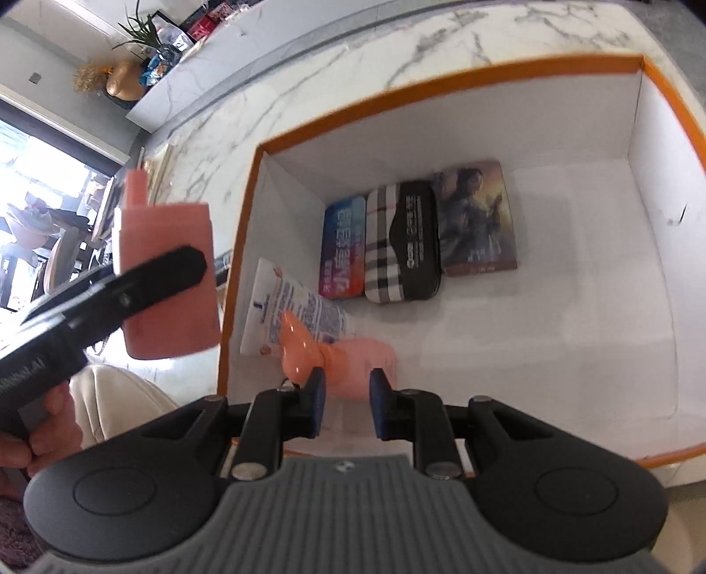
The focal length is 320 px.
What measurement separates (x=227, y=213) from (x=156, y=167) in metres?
0.384

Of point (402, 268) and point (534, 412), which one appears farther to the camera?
point (402, 268)

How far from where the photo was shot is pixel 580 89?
0.468ft

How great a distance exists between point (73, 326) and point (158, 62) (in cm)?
245.3

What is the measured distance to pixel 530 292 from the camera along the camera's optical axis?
8.48 inches

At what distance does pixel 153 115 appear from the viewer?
1.952 m

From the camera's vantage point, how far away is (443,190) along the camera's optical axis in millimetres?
246

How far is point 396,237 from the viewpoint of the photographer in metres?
0.257

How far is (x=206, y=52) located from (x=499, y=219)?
2085 mm

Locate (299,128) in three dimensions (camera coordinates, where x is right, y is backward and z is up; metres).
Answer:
(-0.035, -0.214, 0.122)

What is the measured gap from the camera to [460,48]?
309mm

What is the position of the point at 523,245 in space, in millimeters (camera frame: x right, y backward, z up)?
(134, -225, 40)

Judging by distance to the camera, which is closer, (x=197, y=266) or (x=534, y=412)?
(x=197, y=266)

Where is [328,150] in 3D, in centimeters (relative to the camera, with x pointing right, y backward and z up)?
(-1.5, -23.7, 11.4)

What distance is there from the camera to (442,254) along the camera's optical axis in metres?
0.233

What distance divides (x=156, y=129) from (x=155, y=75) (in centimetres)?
58.1

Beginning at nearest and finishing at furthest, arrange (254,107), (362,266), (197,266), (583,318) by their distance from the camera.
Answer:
1. (197,266)
2. (583,318)
3. (362,266)
4. (254,107)

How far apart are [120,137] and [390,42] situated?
2.772m

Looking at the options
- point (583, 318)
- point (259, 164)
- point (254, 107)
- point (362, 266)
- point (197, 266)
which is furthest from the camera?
point (254, 107)

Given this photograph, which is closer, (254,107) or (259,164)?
(259,164)

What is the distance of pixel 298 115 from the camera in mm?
417

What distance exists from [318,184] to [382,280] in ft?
0.344

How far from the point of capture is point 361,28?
1.126 m
